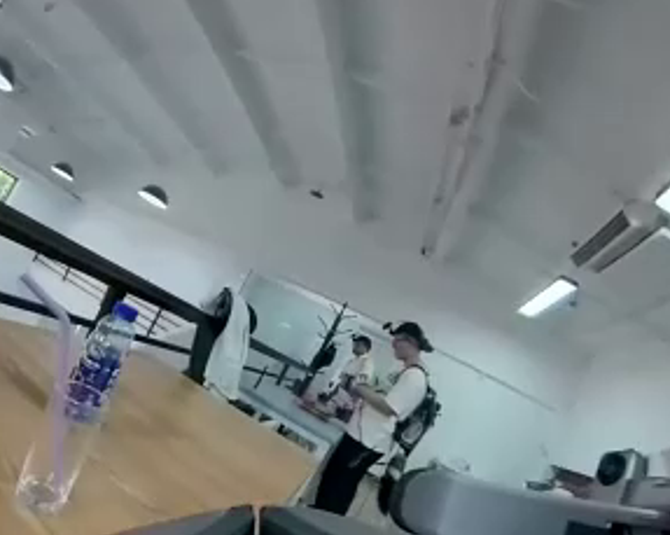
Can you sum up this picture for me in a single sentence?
It is a tilted view of a bright white room with a wooden table in the foreground and a person wearing a cap and backpack standing further back.
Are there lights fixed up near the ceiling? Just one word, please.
Yes
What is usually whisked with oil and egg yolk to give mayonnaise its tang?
Vinegar or lemon juice
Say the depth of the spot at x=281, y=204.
6.27 meters
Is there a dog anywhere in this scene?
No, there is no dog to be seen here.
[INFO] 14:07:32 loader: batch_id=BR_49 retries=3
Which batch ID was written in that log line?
The batch ID in the log line is BR_49.
